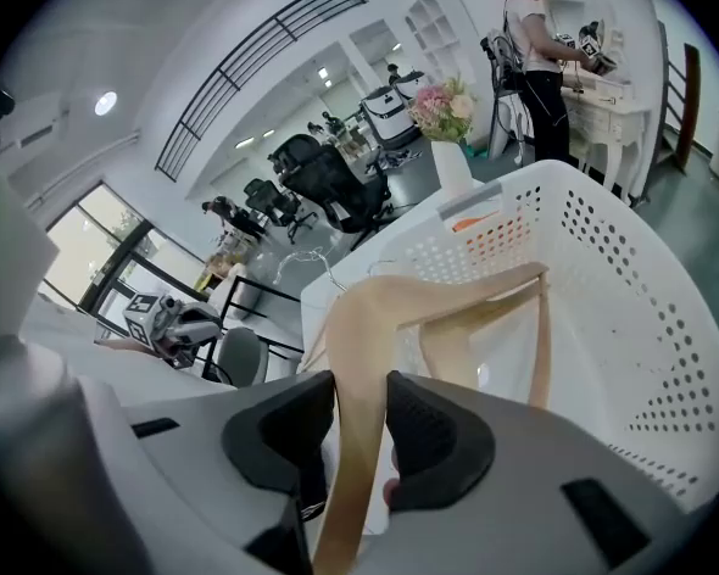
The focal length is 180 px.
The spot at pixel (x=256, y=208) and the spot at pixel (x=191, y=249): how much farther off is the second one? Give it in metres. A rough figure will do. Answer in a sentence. Relative to the spot at pixel (x=256, y=208), the spot at pixel (x=191, y=249) is further back by 1.3 m.
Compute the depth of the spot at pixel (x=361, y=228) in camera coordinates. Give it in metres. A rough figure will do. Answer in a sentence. From where the picture was taken, the spot at pixel (x=361, y=228) is about 1.4 m away.
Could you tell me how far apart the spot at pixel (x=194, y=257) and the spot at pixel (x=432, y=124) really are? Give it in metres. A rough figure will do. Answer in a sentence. The vector from the spot at pixel (x=194, y=257) to the spot at pixel (x=432, y=124) has a length of 5.6 m.
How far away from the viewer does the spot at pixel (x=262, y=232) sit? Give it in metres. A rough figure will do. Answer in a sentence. By my estimate, the spot at pixel (x=262, y=232) is 4.2 m from the camera.
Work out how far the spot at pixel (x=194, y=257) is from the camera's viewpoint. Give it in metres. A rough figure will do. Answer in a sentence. The distance between the lens and the spot at pixel (x=194, y=257) is 3.8 m.
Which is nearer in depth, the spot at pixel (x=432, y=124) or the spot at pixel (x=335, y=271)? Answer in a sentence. Between the spot at pixel (x=335, y=271) and the spot at pixel (x=432, y=124), the nearer to the camera turns out to be the spot at pixel (x=432, y=124).
